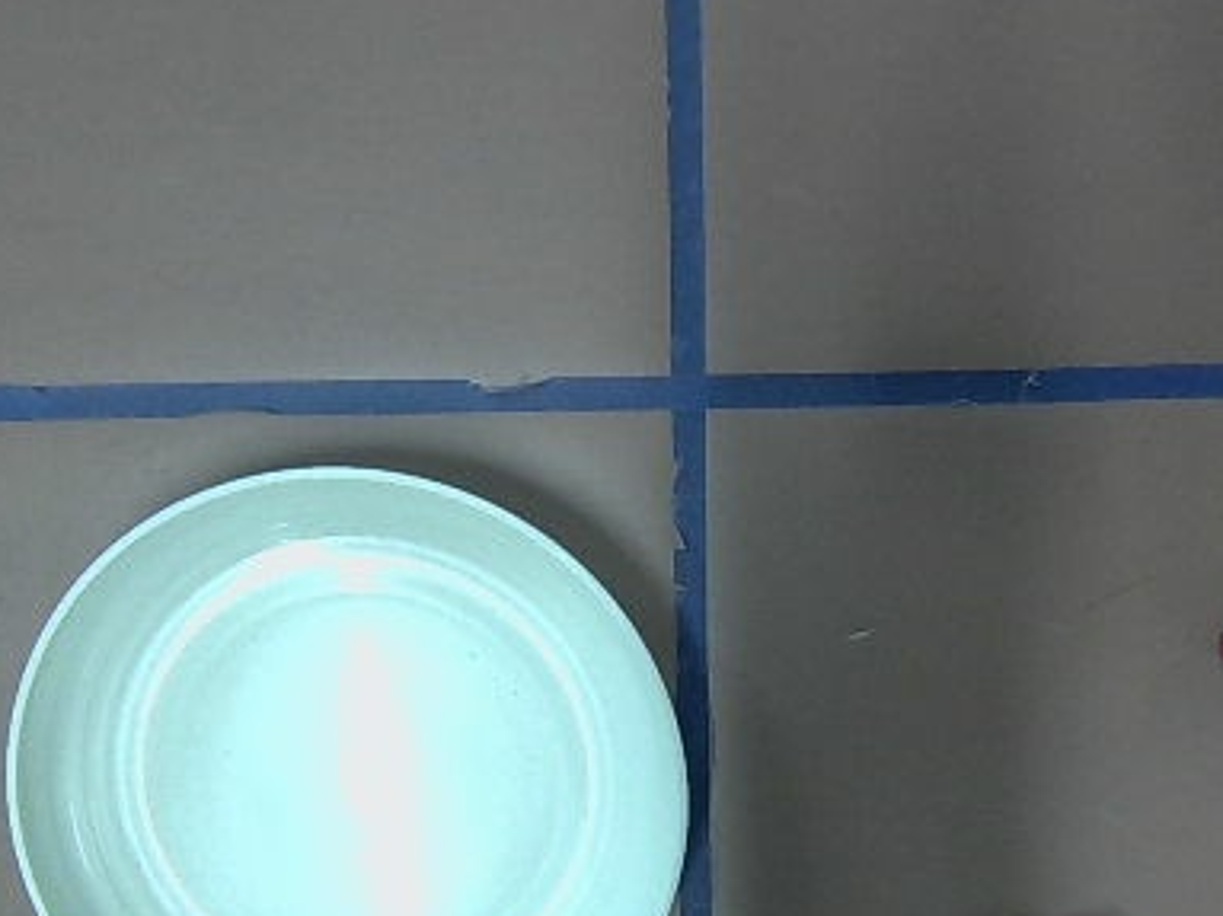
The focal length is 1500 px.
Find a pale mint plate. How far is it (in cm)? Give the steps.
Pixel: (336, 726)
Opposite edges: (12, 741), (683, 828)
Size in the image = √((683 - 12)² + (828 - 741)²) = 677 px
True size ≈ 19.7 cm
Distance from the camera = focal length · true size / size in the image = 1500 · 19.7 / 677 = 43.6 cm
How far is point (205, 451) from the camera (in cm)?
43.7
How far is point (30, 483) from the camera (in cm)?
43.8
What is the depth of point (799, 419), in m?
0.437
